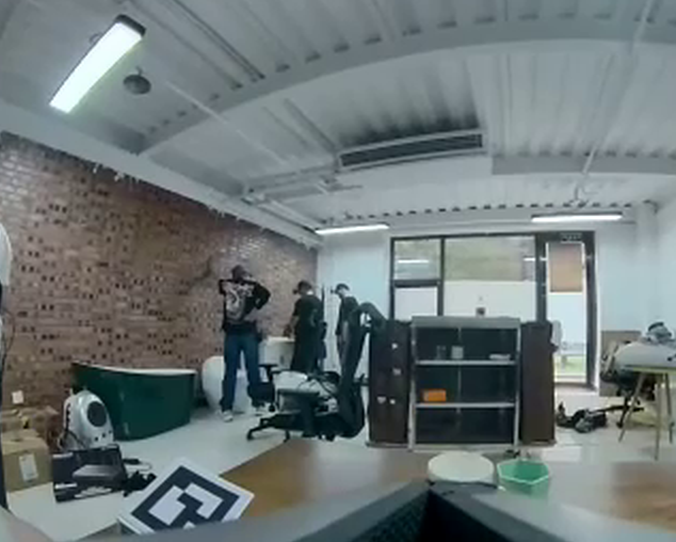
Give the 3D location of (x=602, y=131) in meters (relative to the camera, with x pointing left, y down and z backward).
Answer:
(-2.465, -1.509, -2.416)

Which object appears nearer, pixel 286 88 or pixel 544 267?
pixel 286 88

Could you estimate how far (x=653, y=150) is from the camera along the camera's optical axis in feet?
7.798

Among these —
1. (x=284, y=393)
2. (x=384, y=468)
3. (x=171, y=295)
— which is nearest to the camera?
(x=384, y=468)

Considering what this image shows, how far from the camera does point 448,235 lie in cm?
451.6

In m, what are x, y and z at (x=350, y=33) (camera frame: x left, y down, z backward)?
(-0.009, -1.616, -2.025)

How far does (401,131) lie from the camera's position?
10.279 feet

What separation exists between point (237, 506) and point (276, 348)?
13.008ft

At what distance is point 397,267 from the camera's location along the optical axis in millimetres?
4635

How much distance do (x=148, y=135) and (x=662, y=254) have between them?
20.494 feet

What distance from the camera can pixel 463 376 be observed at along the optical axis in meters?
2.192

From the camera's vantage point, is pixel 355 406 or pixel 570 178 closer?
pixel 355 406

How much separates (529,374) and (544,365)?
5.21 inches

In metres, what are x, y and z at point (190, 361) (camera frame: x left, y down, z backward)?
(1.807, 1.031, -3.807)

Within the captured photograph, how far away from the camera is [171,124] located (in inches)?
123.85

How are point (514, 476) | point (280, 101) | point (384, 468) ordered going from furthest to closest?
1. point (280, 101)
2. point (384, 468)
3. point (514, 476)

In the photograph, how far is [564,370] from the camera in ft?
11.826

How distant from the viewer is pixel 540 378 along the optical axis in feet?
6.405

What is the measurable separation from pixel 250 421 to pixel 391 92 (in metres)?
3.386

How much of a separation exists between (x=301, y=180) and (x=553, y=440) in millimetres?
3771

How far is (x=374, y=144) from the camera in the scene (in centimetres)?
311.9

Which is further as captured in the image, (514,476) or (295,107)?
(295,107)

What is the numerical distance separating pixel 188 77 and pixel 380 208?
9.750 ft
